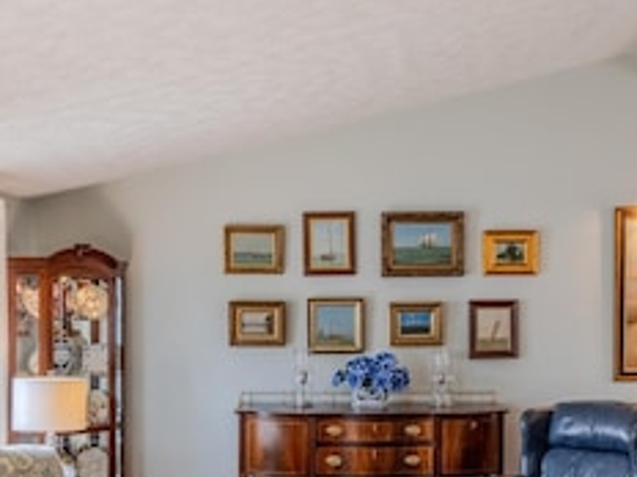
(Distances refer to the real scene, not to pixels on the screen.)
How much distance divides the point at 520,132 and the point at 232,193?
6.03ft

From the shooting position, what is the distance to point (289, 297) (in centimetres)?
615

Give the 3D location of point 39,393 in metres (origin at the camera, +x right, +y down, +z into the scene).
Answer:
(-1.32, 0.74, 4.67)

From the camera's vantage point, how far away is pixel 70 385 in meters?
4.71

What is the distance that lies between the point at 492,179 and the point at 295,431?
6.60ft

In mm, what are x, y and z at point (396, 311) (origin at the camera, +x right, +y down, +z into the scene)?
(492, 461, 6110)

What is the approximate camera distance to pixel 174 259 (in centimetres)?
615

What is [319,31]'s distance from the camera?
13.4 ft

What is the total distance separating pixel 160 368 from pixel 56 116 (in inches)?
87.0

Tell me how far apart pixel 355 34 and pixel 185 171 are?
221 cm

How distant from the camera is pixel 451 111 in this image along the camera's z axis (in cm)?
620

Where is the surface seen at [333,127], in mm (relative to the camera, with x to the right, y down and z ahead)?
(99, -677, 6154)

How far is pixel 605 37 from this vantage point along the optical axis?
217 inches

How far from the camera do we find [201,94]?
4.58 m

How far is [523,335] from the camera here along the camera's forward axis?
6.08 m

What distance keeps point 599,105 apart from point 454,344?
5.75ft

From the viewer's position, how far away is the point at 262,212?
6167 mm

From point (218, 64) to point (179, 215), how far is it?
213cm
